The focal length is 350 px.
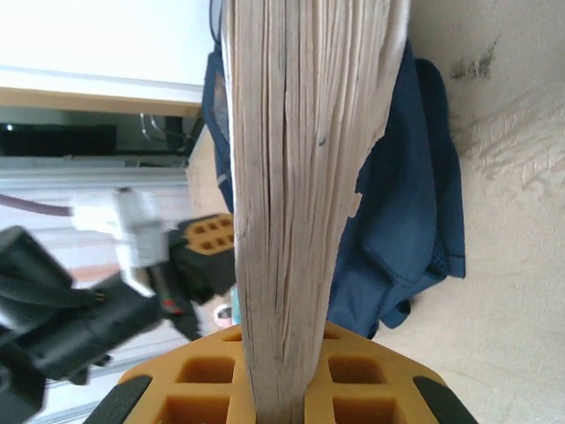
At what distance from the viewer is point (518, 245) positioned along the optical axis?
206 millimetres

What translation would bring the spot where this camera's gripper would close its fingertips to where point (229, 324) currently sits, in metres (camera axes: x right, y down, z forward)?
(-0.097, 0.181, 0.557)

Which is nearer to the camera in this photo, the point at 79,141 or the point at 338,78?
the point at 338,78

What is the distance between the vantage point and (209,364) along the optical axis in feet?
0.24

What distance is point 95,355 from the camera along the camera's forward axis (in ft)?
0.91

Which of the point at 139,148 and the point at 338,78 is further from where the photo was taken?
the point at 139,148

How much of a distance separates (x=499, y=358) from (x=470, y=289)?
0.04 m

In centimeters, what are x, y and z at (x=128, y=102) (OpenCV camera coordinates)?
(-32.5, -22.9, 74.0)

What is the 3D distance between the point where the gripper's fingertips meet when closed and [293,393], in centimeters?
3.3

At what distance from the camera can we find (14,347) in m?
0.26

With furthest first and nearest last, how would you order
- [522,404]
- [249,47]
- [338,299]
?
[338,299] → [522,404] → [249,47]

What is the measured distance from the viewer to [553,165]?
0.616 feet

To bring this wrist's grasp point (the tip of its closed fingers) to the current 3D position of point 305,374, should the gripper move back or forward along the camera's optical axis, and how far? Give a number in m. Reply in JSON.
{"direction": "back", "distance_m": 0.033}

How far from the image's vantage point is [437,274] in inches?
9.54

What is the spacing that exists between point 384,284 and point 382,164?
88 millimetres

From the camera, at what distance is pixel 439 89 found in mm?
238

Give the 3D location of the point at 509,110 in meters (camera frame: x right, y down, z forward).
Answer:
(0.137, -0.059, 0.206)

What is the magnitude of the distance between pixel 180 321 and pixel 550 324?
243 millimetres

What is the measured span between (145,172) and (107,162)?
9.028 ft

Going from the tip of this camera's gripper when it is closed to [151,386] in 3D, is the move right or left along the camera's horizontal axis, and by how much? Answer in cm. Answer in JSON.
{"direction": "left", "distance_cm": 2.3}

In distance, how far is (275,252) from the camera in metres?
0.06

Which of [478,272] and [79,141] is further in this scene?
[79,141]

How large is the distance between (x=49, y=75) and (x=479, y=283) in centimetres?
72.8

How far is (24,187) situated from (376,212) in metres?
0.88

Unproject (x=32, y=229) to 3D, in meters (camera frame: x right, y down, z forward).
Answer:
(-0.575, 0.045, 0.799)

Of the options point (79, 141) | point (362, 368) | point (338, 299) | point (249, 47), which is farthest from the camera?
point (79, 141)

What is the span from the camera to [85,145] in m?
3.19
